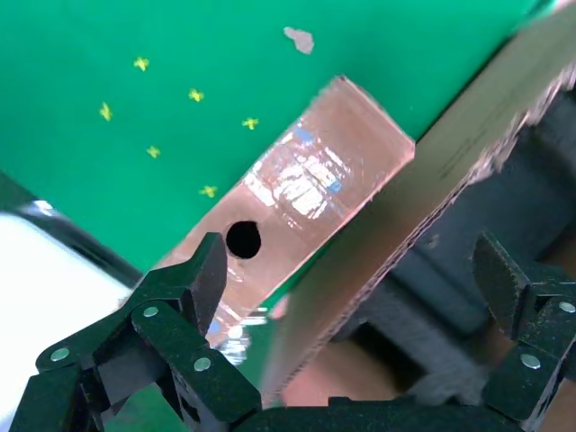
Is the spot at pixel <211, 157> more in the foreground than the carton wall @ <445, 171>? no
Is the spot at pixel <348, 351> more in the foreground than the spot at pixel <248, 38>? no
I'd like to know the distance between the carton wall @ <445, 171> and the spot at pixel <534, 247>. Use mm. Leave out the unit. 278
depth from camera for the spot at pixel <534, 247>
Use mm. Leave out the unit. 447
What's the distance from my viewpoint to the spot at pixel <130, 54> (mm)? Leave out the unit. 412
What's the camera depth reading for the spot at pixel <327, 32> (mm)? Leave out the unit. 384
